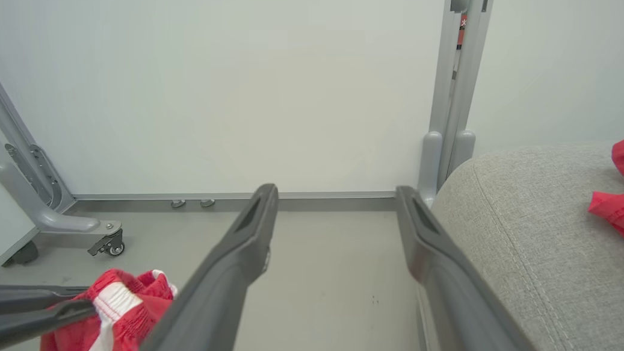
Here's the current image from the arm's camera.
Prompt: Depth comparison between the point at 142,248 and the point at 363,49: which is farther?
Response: The point at 142,248

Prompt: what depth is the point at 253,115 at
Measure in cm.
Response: 61.5 cm

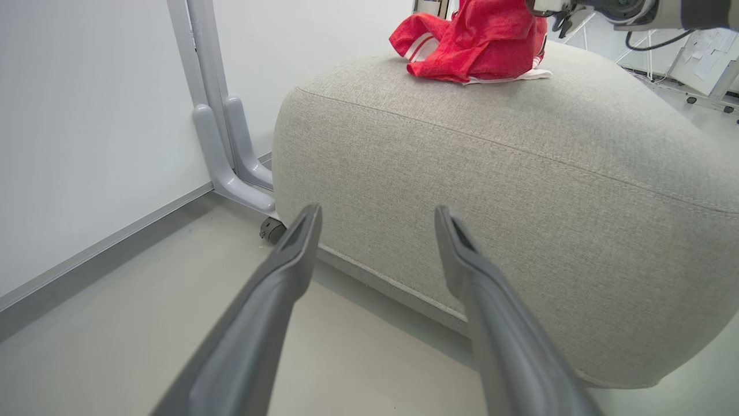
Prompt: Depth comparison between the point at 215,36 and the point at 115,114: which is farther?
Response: The point at 215,36

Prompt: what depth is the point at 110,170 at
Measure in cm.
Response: 40.6 cm

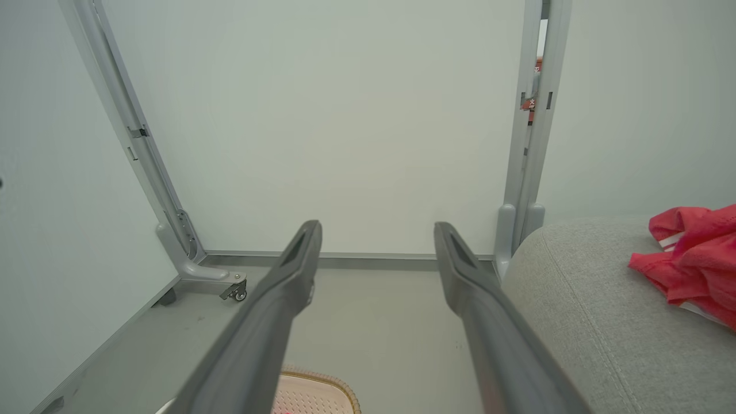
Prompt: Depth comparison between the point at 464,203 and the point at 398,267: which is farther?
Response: The point at 398,267

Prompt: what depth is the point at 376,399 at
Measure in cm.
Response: 52.6 cm

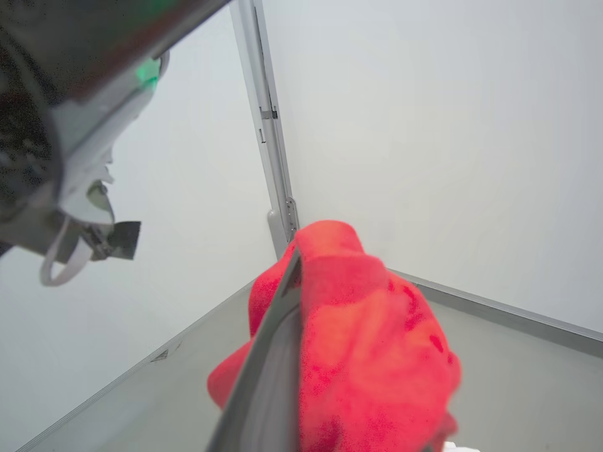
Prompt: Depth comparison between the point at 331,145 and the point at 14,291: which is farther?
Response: The point at 331,145

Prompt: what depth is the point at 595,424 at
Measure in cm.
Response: 48.5 cm

